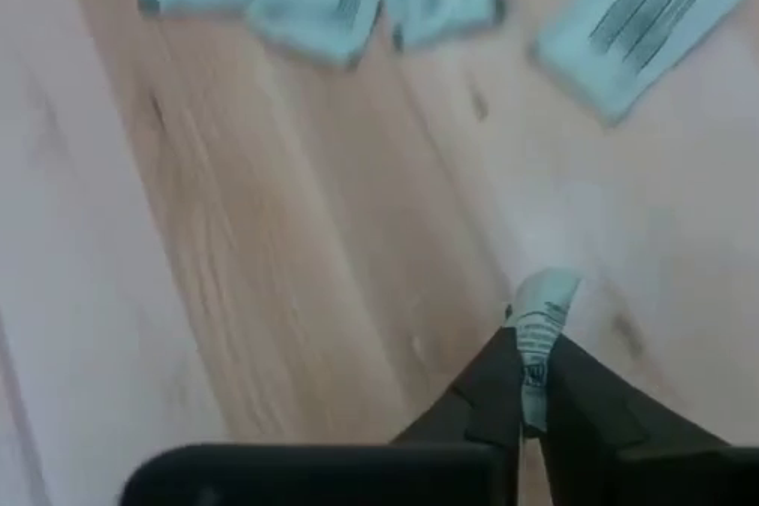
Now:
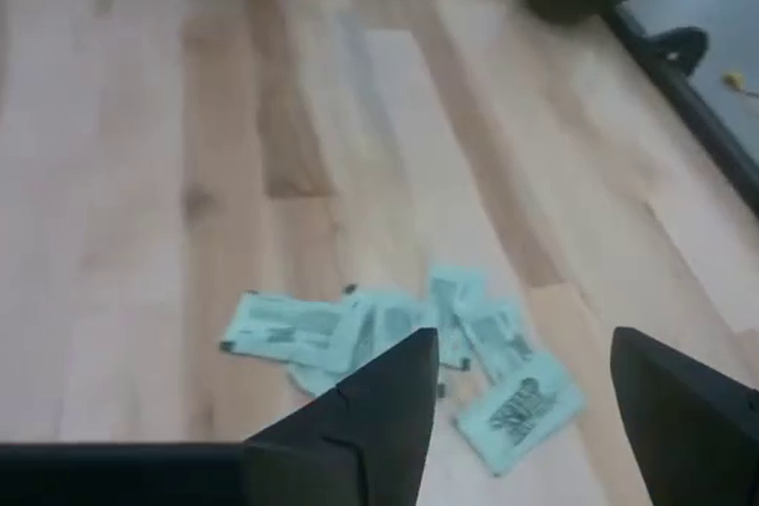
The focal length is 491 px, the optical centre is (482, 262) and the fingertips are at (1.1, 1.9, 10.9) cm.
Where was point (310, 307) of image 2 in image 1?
out of view
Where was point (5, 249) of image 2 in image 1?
out of view
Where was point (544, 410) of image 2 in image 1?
[684, 4]
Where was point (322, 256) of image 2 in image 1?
out of view
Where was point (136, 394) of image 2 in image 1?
[47, 101]
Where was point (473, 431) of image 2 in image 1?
[566, 57]
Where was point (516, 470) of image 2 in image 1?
[639, 110]
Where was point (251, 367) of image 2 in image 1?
[198, 30]
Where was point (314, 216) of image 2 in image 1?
out of view
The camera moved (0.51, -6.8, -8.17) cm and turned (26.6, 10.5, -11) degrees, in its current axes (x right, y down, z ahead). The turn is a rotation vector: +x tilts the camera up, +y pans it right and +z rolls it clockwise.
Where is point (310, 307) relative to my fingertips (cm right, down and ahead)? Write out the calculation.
Match in image 1: out of view, so can't triangulate
Depth by eye ≈ 25.1 cm
Right of the camera = (x - centre x) × depth / focal length = (310 - 482) × 25.1 / 491 = -8.8 cm
Down from the camera = (y - centre y) × depth / focal length = (307 - 262) × 25.1 / 491 = 2.3 cm
From the fingertips = (right, down, depth) - fingertips = (-8.8, 2.3, 25.1) - (1.1, 1.9, 10.9) = (-9.9, 0.4, 14.2) cm
Between the fingers? no
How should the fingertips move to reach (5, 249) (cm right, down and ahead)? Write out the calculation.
Match in image 1: out of view, so can't triangulate
Depth by eye ≈ 23.0 cm
Right of the camera ≈ -22.6 cm
Down from the camera ≈ -0.6 cm
From the fingertips = (right, down, depth) - fingertips = (-22.6, -0.6, 23.0) - (1.1, 1.9, 10.9) = (-23.7, -2.5, 12.1) cm
Between the fingers? no
